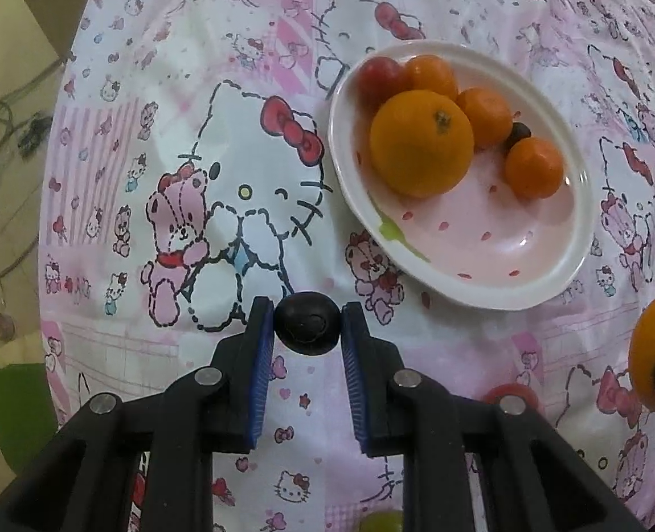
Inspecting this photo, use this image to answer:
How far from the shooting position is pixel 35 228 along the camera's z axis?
630mm

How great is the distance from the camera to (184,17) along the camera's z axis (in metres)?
0.195

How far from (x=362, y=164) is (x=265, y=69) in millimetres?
88

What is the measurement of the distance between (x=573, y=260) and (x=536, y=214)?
0.152ft

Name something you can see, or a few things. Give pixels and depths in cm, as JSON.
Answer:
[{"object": "small dark round fruit", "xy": [308, 323], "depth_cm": 11.7}, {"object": "dark grape", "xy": [519, 134], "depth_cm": 21.2}, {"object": "white oval plate", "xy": [463, 290], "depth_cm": 17.5}, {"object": "red fruit", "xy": [512, 396], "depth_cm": 7.1}, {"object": "pink Hello Kitty cloth", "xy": [218, 142], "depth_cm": 17.1}]

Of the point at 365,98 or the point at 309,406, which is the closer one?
the point at 309,406

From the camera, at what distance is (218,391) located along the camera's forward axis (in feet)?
0.252

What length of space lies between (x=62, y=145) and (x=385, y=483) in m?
0.295

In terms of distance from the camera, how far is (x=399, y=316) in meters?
0.184

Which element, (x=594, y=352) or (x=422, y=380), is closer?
(x=422, y=380)

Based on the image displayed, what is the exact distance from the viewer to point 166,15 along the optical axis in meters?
0.200

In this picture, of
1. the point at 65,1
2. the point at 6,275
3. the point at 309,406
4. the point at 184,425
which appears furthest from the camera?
the point at 6,275

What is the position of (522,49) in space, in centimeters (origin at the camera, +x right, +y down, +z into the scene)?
(19.1, -19.6, 24.8)

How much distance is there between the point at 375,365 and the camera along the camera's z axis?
0.087 m

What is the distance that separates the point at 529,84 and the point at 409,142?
0.153 metres

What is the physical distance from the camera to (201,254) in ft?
0.536

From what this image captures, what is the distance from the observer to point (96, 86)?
0.634 feet

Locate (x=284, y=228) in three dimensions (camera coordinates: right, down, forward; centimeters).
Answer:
(-2.2, -1.9, 17.7)
